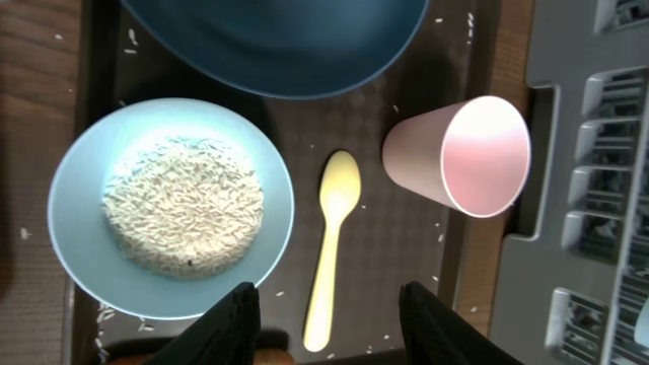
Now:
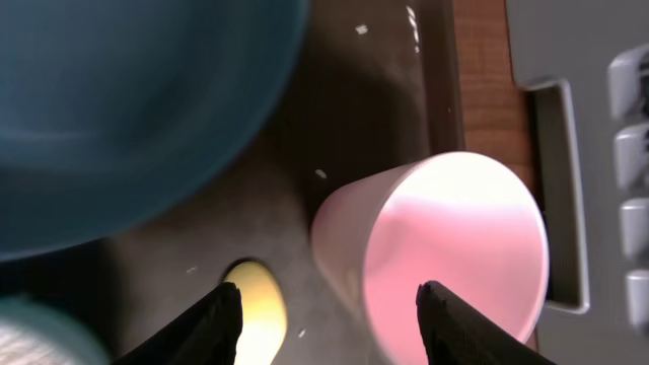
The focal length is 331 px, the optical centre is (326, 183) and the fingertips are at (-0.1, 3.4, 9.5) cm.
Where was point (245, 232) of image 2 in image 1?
[345, 133]
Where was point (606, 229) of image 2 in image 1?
[561, 184]
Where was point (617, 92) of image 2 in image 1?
[587, 98]
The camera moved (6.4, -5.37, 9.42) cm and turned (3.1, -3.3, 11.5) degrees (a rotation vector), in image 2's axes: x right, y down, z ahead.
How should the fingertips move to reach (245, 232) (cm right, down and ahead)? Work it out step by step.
Same point in image 1: (345, 133)
Lens distortion: small
Without the rotation = (345, 133) rotated by (-3.1, 3.3, -11.5) degrees = (355, 146)
Parallax in x = 355 - 245 = 110 px
Pixels from centre = 355 - 326 = 29 px
Depth = (focal length * move right - pixels from centre * move ahead) / parallax = (331 * 6.4 - 29 * 9.42) / 110 = (2118.4 - 273.18) / 110 = 1845.22 / 110 = 16.8 cm
Right of the camera = (x - centre x) * depth / focal length = (245 - 326) * 16.8 / 331 = -4.1 cm
Down from the camera = (y - centre y) * depth / focal length = (232 - 183) * 16.8 / 331 = 2.5 cm
From the fingertips = (right, down, depth) - fingertips = (-4.1, 2.5, 16.8) - (-0.1, 3.4, 9.5) = (-4.0, -0.9, 7.3) cm
Between the fingers? no
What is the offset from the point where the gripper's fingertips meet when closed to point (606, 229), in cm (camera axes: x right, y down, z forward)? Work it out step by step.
Same point in image 1: (561, 184)
Lens distortion: small
Without the rotation = (561, 184) rotated by (-3.1, 3.3, -11.5) degrees = (587, 151)
Parallax in y = 151 - 229 = -78 px
Pixels from centre = 151 - 183 = -32 px
Depth = (focal length * move down - pixels from centre * move ahead) / parallax = (331 * (-5.37) - (-32) * 9.42) / (-78) = (-1777.47 - (-301.44)) / (-78) = -1476.03 / (-78) = 18.9 cm
Right of the camera: about 16.2 cm
Down from the camera: about 2.7 cm
From the fingertips = (right, down, depth) - fingertips = (16.2, 2.7, 18.9) - (-0.1, 3.4, 9.5) = (16.3, -0.7, 9.4) cm
Between the fingers? no
